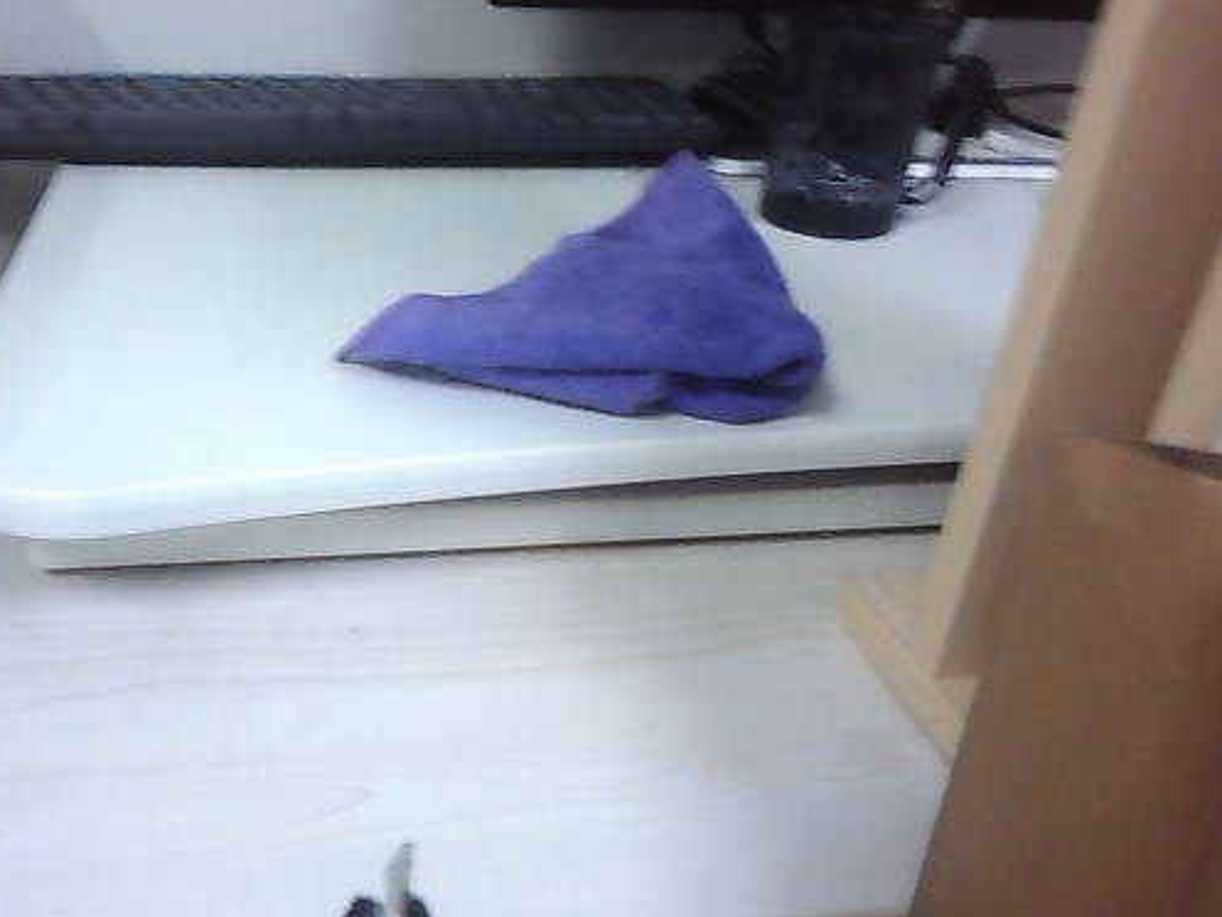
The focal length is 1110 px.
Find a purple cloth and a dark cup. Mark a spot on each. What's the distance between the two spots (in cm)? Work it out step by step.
Purple cloth: at (655, 313), depth: about 39.4 cm
Dark cup: at (856, 67), depth: about 53.6 cm
Offset in the image plane: about 18.1 cm
Depth offset = 53.6 - 39.4 = 14.2 cm
Total distance = sqrt(offset in the image plane^2 + depth offset^2) = sqrt(18.1^2 + 14.2^2) = 23.0 cm
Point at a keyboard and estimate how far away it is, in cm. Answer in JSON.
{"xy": [97, 116], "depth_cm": 63.0}
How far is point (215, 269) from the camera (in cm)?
48.8
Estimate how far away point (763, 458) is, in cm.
39.4
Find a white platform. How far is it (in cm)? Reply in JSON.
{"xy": [151, 389], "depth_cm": 39.0}
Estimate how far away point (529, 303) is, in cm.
40.8
